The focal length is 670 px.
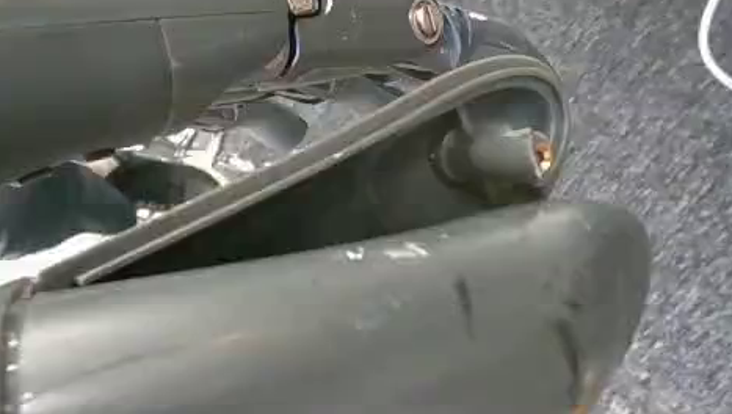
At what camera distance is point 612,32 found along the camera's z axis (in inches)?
29.42

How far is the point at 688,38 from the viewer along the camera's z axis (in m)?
0.688

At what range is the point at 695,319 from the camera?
1.916ft

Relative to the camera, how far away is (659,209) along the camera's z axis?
0.641 m

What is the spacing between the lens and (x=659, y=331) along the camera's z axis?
23.62 inches

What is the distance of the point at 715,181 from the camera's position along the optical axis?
61.8cm

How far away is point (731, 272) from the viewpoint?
0.580 metres
